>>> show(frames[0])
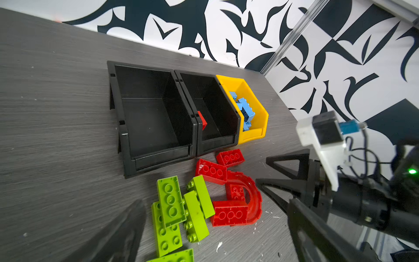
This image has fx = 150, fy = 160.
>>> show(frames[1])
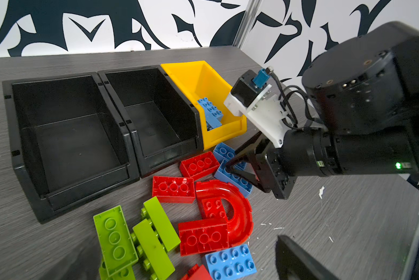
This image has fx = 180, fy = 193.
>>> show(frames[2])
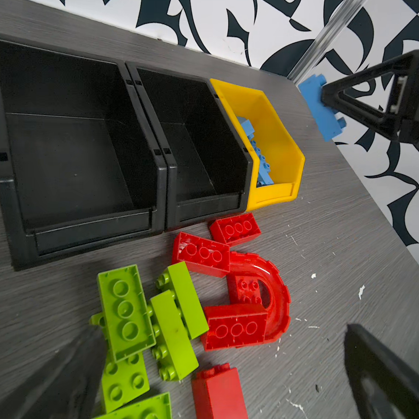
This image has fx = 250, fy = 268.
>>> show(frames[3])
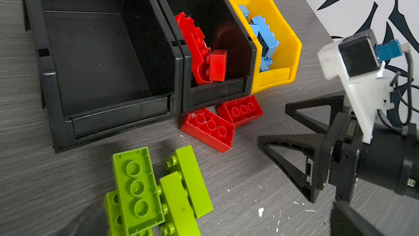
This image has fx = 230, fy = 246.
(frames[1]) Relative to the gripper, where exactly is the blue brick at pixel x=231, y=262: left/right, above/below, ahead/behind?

right by 6.1 cm, then down by 14.5 cm, then forward by 8.3 cm

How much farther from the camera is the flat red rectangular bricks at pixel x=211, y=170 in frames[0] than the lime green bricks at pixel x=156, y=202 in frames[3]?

10.2 cm

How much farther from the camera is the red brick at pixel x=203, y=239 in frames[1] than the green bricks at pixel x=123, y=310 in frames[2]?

3.5 cm

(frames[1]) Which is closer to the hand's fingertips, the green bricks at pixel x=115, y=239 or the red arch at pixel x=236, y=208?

the green bricks

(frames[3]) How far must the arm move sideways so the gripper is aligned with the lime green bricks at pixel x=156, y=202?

left by 5.1 cm

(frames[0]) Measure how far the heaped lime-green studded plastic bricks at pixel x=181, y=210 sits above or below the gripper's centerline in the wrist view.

down by 12.3 cm

